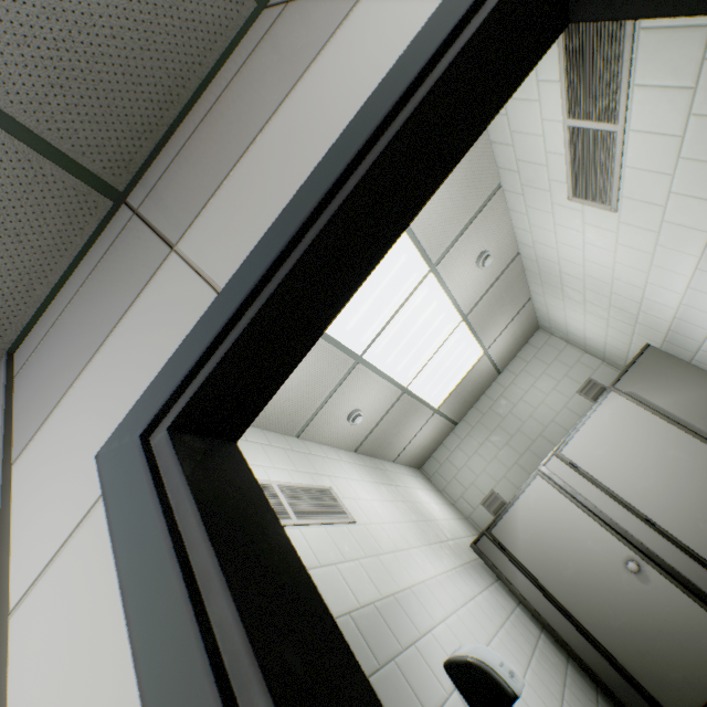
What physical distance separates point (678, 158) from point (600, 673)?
3815mm

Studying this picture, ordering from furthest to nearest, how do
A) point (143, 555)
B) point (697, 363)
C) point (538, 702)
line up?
point (697, 363) > point (538, 702) > point (143, 555)

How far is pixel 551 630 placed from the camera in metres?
3.15

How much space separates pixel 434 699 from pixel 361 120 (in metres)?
2.30

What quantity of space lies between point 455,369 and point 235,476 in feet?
12.6

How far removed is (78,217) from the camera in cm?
146

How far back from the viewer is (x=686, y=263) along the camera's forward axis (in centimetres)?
234

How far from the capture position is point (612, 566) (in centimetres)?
303

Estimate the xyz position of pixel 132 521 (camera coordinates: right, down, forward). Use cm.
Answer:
(-43, 33, 69)

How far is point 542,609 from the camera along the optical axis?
3240 millimetres

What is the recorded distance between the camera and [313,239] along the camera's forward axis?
747 millimetres

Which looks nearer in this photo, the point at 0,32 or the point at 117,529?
the point at 117,529

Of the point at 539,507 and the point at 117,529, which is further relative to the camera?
the point at 539,507

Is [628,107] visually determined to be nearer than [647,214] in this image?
Yes

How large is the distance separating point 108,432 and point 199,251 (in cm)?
54

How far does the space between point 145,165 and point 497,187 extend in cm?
264

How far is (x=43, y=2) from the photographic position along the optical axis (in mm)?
1129

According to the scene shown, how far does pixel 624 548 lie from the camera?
3.01 meters

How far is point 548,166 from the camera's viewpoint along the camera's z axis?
96.3 inches

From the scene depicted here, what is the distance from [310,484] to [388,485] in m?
1.47

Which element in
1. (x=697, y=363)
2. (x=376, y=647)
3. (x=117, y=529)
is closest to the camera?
(x=117, y=529)

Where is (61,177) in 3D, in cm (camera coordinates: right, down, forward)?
(-113, -68, 137)

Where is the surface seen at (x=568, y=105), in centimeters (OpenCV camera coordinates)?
(119, -137, 195)
